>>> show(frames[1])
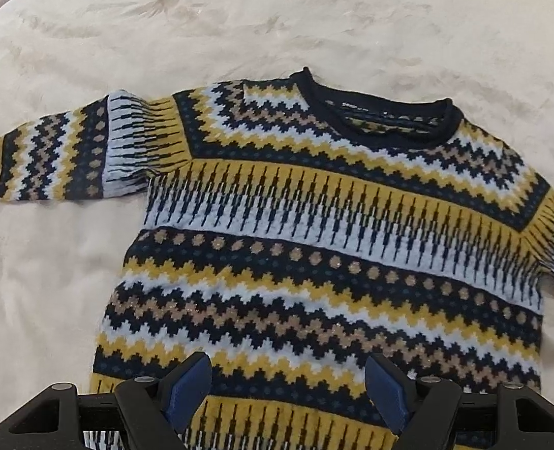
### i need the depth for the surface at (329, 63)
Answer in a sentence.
In this image, the depth of the surface at (329, 63) is roughly 44.1 centimetres.

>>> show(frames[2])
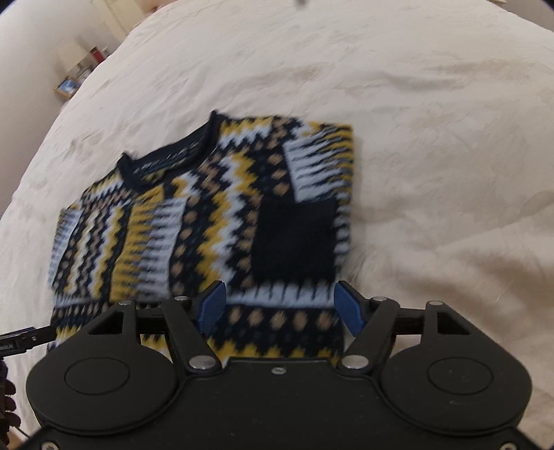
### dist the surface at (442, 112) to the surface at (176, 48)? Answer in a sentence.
As the crow flies, the surface at (442, 112) to the surface at (176, 48) is 67.9 centimetres.

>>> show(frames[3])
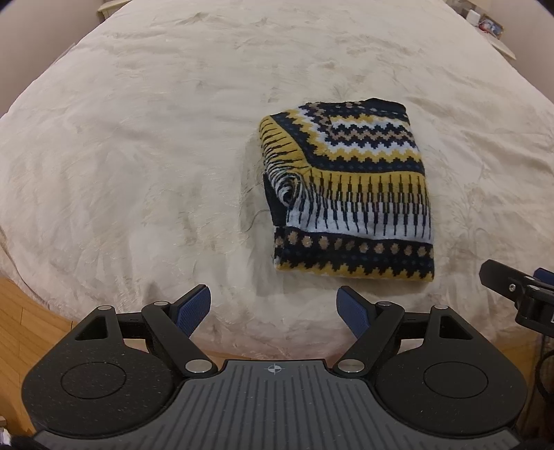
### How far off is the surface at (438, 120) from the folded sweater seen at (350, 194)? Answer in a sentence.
Taking depth into account, the folded sweater seen at (350, 194) and the surface at (438, 120) are 25.0 centimetres apart.

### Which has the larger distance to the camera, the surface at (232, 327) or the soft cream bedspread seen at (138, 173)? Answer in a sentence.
Of the surface at (232, 327) and the soft cream bedspread seen at (138, 173), the more distant from the viewpoint is the soft cream bedspread seen at (138, 173).

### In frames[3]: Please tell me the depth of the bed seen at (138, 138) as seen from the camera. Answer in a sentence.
The distance from the camera to the bed seen at (138, 138) is 31.5 centimetres.

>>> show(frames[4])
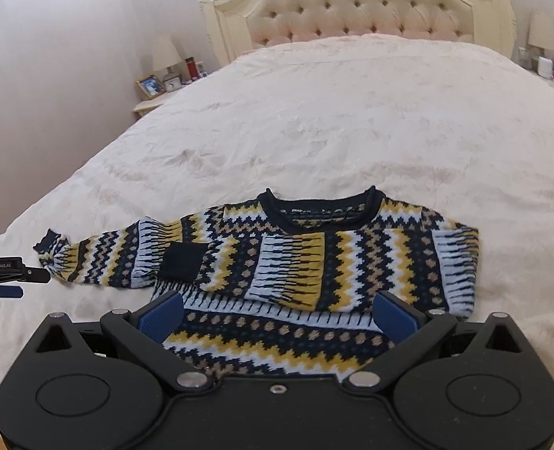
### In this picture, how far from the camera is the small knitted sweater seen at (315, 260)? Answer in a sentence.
The range from the camera to the small knitted sweater seen at (315, 260) is 36.0 centimetres.

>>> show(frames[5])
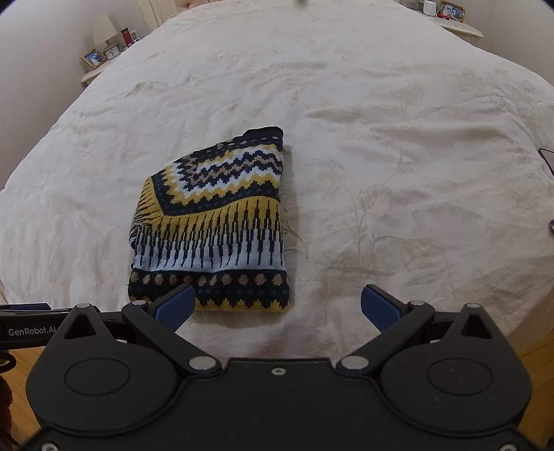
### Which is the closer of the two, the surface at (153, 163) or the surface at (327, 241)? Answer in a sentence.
Out of the surface at (153, 163) and the surface at (327, 241), closest to the camera is the surface at (327, 241).

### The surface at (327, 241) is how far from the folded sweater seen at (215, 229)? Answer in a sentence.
Between the folded sweater seen at (215, 229) and the surface at (327, 241), the distance is 13.6 centimetres.

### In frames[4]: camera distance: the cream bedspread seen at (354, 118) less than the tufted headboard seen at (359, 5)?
yes

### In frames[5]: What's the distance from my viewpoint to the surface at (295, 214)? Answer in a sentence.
The camera is separated from the surface at (295, 214) by 32.9 centimetres.

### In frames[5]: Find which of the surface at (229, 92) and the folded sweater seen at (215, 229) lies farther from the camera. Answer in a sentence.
Measured from the camera, the farther of the surface at (229, 92) and the folded sweater seen at (215, 229) is the surface at (229, 92).

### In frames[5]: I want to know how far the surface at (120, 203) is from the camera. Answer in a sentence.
Seen from the camera, the surface at (120, 203) lies at a depth of 39.0 centimetres.

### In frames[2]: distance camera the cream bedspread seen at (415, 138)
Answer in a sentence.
In camera coordinates, the cream bedspread seen at (415, 138) has a depth of 20.4 centimetres.

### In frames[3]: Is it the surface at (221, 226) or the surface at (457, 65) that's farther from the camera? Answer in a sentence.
In terms of distance to the camera, between the surface at (221, 226) and the surface at (457, 65) the larger belongs to the surface at (457, 65).

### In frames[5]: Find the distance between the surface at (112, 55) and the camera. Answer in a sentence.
Looking through the camera, the surface at (112, 55) is about 124.1 centimetres away.

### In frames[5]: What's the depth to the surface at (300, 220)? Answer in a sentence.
In camera coordinates, the surface at (300, 220) has a depth of 32.4 centimetres.

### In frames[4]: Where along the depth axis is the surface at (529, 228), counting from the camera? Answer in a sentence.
The distance from the camera to the surface at (529, 228) comes out to 28.8 centimetres.

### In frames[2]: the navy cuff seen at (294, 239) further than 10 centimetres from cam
yes

